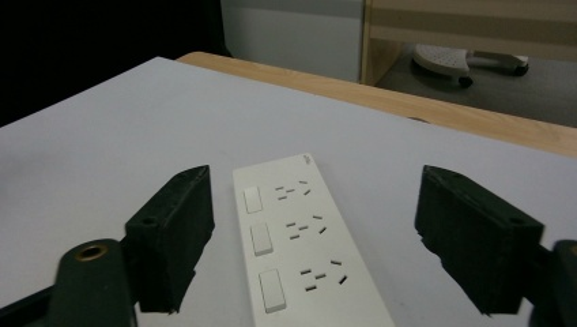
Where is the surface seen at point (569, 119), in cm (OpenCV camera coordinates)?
(128.2, -20.0, 133.9)

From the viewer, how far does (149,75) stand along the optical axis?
57.8cm

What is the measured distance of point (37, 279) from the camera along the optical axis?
0.839 feet

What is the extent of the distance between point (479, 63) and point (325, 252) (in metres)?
2.105

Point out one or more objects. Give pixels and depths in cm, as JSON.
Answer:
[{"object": "strip", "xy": [293, 239], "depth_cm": 23.5}]

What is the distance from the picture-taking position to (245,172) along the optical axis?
0.990 feet

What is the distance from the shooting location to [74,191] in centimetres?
34.0

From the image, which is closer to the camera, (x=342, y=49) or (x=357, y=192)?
(x=357, y=192)

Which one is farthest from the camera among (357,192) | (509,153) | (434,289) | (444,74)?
(444,74)

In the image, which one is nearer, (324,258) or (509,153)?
(324,258)

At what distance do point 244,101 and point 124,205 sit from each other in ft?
0.754

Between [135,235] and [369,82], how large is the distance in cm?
171.1

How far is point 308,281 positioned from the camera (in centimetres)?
20.8

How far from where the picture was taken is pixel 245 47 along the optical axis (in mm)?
1834

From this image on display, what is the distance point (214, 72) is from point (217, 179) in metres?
0.300

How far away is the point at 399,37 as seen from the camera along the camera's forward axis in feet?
4.516

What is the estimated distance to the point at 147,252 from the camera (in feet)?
0.218

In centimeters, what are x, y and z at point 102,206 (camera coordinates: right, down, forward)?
(-19.9, 4.7, 31.6)
